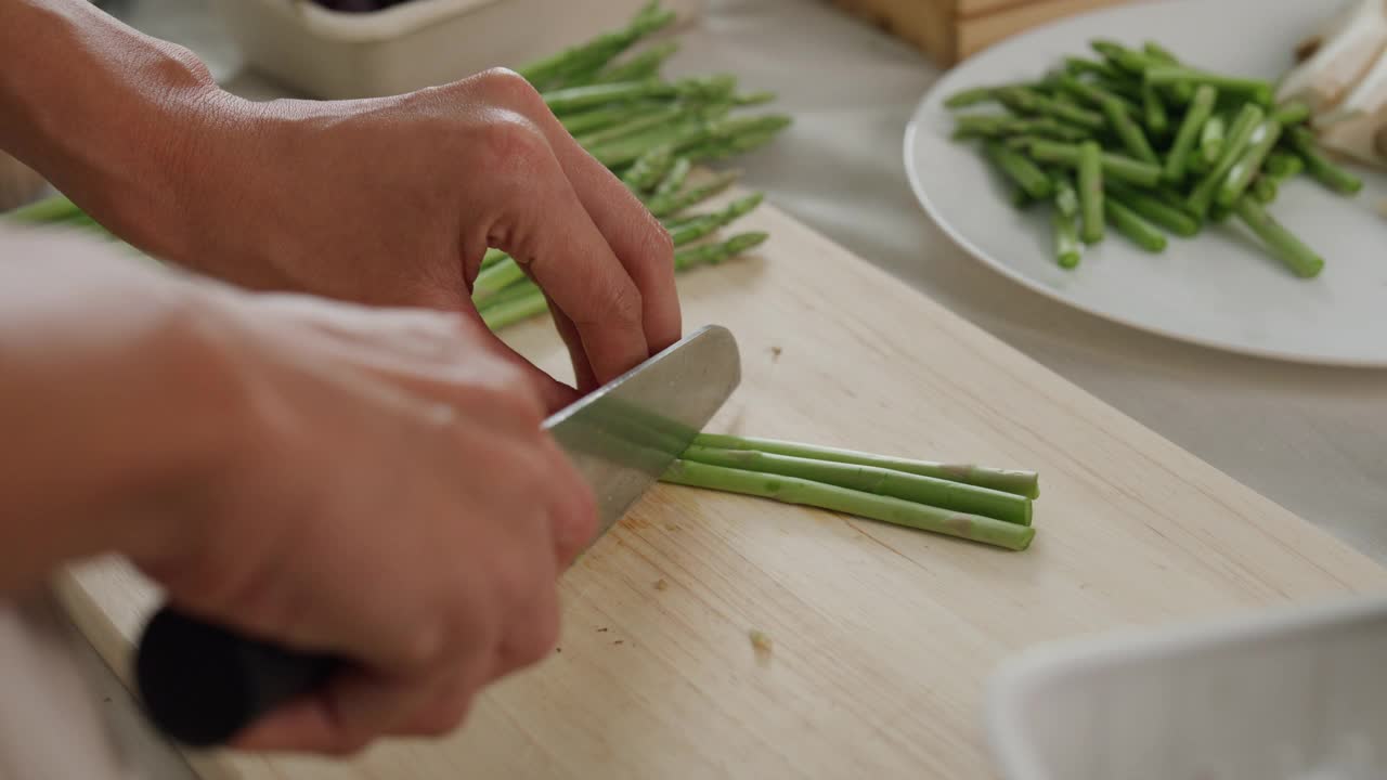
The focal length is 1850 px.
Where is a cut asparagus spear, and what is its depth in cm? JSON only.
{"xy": [852, 504], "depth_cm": 69.0}
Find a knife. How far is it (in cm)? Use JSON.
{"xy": [588, 433], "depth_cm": 64.0}
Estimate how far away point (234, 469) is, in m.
0.458
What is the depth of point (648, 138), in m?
0.896
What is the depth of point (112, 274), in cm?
45.3
